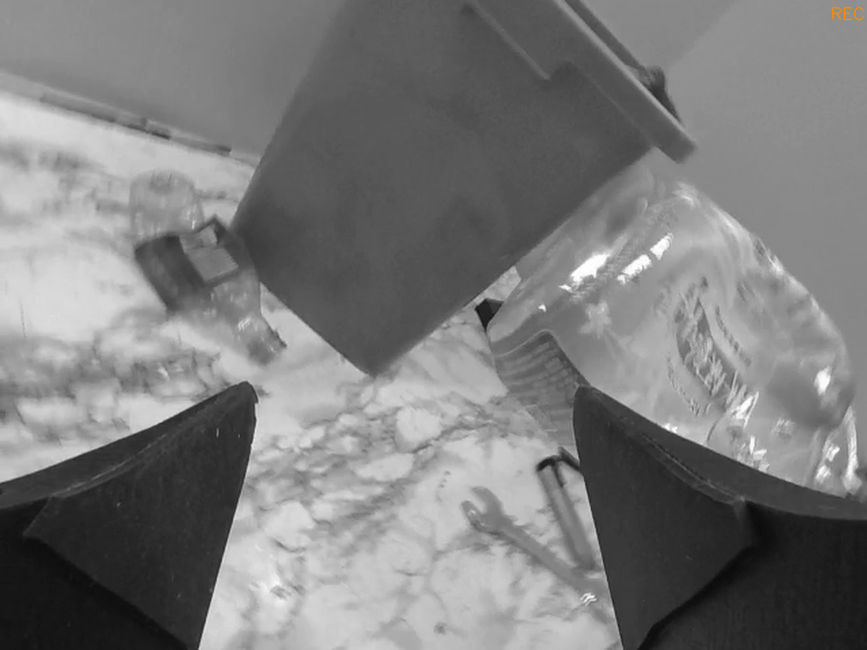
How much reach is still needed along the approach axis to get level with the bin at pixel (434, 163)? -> Approx. 0.297 meters.
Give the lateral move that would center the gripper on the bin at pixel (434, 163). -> Probably 0.004 meters to the right.
